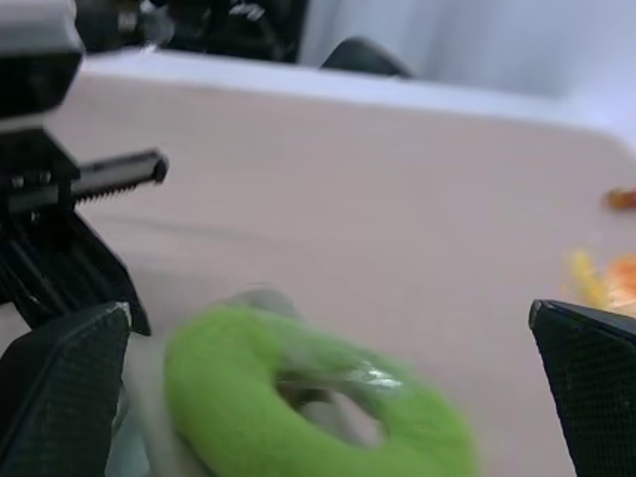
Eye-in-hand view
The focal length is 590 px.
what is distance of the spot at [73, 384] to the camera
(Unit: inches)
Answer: It's about 3.0 inches away.
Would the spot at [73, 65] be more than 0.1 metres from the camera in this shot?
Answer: yes
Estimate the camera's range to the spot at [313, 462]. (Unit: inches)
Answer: Roughly 4.9 inches.
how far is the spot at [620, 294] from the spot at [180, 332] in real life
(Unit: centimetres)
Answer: About 40.9 centimetres, straight-line.
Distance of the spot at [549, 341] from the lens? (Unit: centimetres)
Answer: Depth: 10.1 centimetres.
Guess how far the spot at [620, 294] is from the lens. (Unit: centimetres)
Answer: The spot at [620, 294] sits about 46.0 centimetres away.
